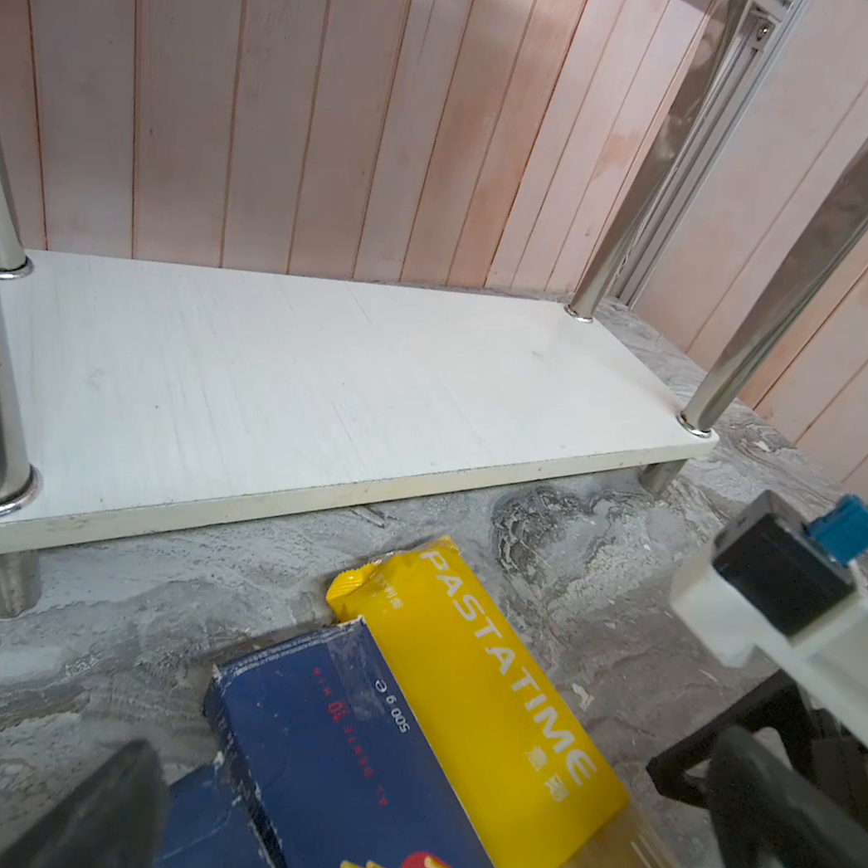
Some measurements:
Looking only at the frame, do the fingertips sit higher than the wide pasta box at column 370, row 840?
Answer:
yes
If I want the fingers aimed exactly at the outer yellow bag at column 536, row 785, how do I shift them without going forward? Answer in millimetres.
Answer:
45 millimeters to the right, then 138 millimeters down
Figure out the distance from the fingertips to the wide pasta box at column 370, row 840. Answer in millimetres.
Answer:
around 126 millimeters
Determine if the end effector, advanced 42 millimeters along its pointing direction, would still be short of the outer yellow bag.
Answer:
yes
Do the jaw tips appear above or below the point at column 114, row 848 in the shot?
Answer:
above
